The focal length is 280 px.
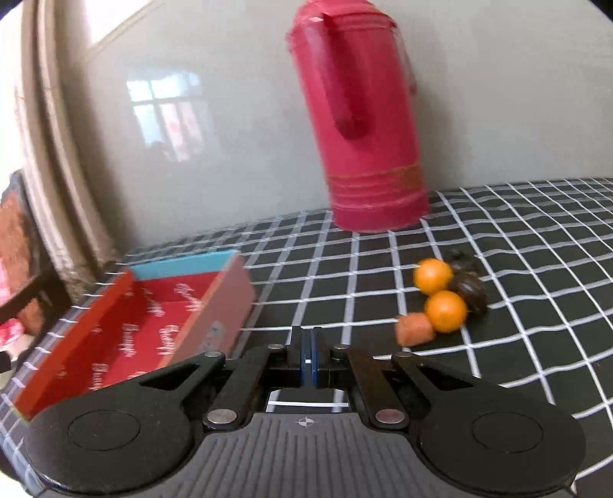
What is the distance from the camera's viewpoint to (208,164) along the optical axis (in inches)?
19.95

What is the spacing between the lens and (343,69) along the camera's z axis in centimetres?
25.8

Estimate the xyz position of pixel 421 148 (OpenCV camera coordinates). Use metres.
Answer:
(0.195, -0.194, 0.420)

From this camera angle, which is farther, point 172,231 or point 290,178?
point 172,231

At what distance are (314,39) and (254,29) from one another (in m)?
0.244

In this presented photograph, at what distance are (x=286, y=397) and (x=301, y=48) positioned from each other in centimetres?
35.6

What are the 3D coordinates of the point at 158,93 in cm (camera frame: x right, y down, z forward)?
(-29.3, -34.7, 44.5)

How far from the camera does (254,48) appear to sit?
1.253 feet

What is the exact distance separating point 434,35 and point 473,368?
1.569 feet

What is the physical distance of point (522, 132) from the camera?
353 mm

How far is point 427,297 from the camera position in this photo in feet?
0.754

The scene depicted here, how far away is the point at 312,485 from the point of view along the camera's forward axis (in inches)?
1.50

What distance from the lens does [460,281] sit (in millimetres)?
190

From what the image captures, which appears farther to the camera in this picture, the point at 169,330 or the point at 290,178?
the point at 290,178

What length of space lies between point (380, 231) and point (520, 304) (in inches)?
8.10

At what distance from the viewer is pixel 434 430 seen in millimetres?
49

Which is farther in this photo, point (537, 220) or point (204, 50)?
point (204, 50)

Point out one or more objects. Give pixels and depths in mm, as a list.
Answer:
- tall red thermos jug (364,134): 300 mm
- orange-red chunk (416,330): 182 mm
